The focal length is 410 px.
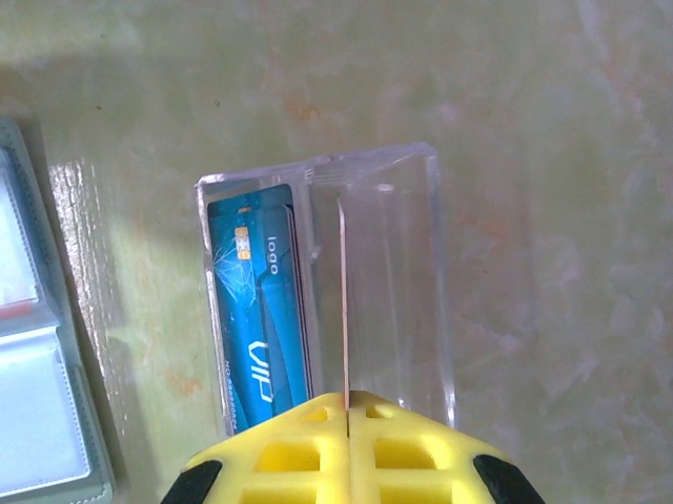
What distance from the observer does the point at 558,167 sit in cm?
16.6

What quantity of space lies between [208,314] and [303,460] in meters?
0.107

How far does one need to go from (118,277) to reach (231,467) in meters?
0.130

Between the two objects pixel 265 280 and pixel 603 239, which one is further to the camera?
pixel 603 239

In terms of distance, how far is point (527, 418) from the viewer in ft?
0.564

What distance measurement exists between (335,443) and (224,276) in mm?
89

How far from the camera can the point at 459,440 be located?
6.8 cm

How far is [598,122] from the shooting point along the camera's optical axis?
0.166 m

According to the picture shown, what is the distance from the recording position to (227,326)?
0.146 m

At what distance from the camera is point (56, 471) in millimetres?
161

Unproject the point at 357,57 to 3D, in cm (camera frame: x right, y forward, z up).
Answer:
(0.7, 16.3, 7.8)

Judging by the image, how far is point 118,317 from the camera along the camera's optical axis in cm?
16.7

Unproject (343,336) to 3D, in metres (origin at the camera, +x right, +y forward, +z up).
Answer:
(0.002, 0.164, -0.034)

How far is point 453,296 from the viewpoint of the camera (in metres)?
0.169

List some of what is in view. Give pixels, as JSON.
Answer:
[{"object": "card", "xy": [344, 305]}]

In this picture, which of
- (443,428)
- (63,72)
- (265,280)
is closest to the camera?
(443,428)

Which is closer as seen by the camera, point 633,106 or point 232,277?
point 232,277

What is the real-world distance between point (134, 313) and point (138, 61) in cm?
10.1
